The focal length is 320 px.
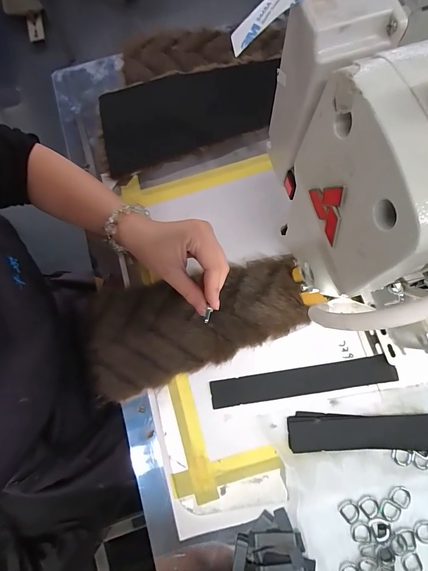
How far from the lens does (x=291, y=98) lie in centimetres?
20.0

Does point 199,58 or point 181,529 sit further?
point 199,58

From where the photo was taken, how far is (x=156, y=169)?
417 millimetres

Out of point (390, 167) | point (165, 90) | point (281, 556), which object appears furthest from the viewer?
point (165, 90)

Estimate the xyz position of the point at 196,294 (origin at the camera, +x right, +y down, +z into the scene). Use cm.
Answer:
(-1.7, 0.9, 30.2)

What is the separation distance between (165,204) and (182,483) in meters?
0.32

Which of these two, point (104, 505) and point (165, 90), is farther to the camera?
point (104, 505)

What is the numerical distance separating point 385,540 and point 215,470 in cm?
17.8

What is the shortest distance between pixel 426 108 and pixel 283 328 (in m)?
0.25

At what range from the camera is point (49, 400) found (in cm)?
33.0

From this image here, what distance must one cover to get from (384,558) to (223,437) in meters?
0.19

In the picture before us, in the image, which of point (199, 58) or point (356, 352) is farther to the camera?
point (199, 58)

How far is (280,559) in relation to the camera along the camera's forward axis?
0.31 m

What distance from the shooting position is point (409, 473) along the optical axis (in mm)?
325

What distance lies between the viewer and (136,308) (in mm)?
361

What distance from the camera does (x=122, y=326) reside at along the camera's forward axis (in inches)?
14.14

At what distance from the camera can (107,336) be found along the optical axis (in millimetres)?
358

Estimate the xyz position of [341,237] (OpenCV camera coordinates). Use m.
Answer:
(0.072, -0.027, 0.179)

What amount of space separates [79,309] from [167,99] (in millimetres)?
345

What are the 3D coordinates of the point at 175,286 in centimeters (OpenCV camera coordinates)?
(-3.7, 0.1, 30.7)

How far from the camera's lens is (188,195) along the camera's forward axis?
1.334 feet

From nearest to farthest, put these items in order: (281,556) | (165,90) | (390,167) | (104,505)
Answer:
(390,167) < (281,556) < (165,90) < (104,505)

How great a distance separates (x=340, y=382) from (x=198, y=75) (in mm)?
413
